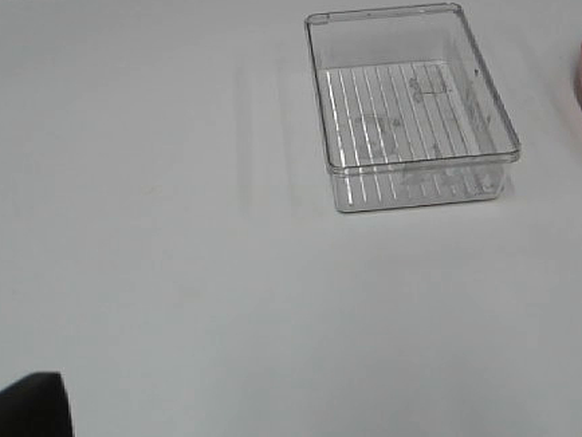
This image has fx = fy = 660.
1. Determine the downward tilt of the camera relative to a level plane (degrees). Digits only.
48
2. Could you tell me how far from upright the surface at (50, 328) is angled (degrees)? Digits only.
90
